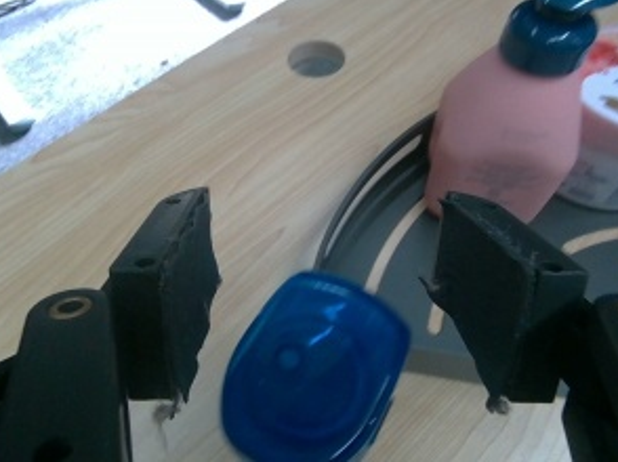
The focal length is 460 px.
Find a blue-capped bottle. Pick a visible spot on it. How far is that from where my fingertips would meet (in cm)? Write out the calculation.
Where the fingertips would meet: pixel (322, 240), depth ~ 11.4 cm
Blue-capped bottle: pixel (505, 141), depth ~ 22.6 cm
Ahead = object depth - fingertip depth = 22.6 - 11.4 = 11.2 cm
Right of the fingertips ~ 10.0 cm
Down from the fingertips ~ -4.2 cm
Straight-line distance = sqrt(ahead**2 + right**2 + down**2) = sqrt(11.2**2 + 10.0**2 + (-4.2)**2) = 15.6 cm
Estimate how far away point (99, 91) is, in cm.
130.1
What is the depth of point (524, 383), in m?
0.077
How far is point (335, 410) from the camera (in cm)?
8.9
